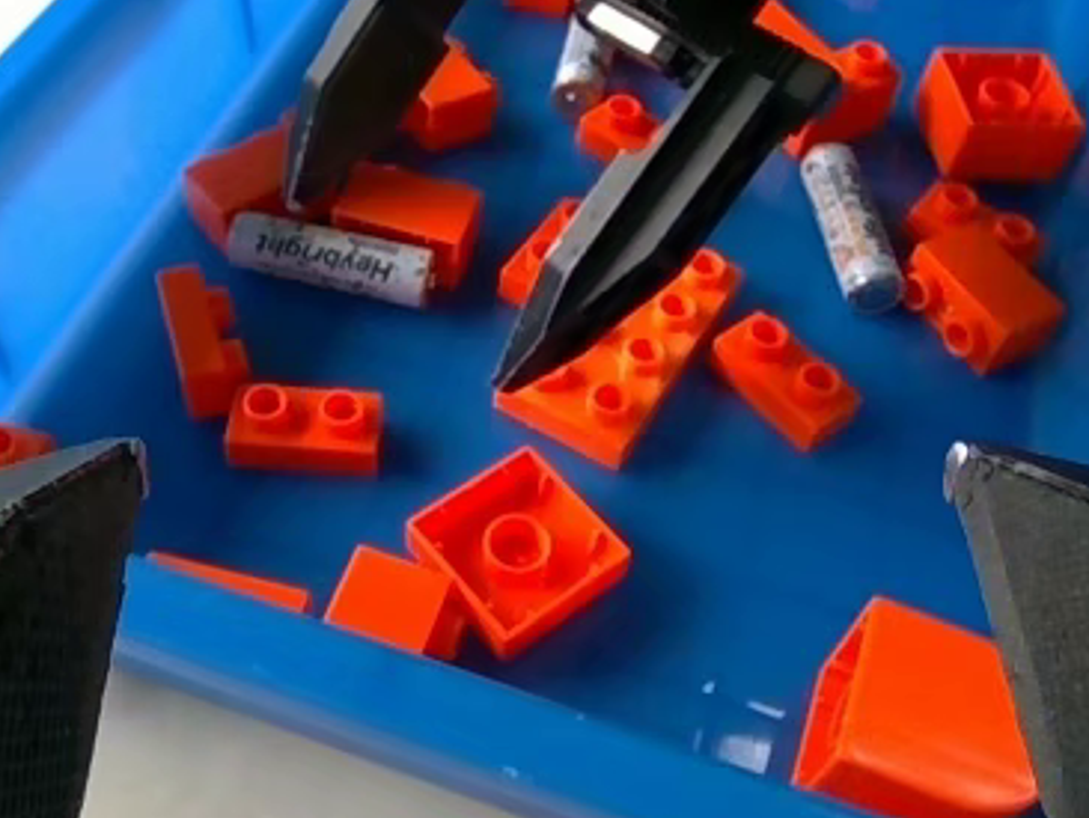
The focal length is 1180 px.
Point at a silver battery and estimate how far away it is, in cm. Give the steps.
Position in the image: (340, 260)
Opposite edges: (231, 238), (429, 280)
Apparent size = √((429 − 231)² + (280 − 238)²) = 202 px
Physical size ≈ 4.3 cm
Depth = focal length × physical size ÷ apparent size = 1180 × 4.3 ÷ 202 = 25.1 cm
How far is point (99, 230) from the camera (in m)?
0.243
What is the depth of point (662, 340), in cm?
24.2
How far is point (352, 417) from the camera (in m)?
0.219
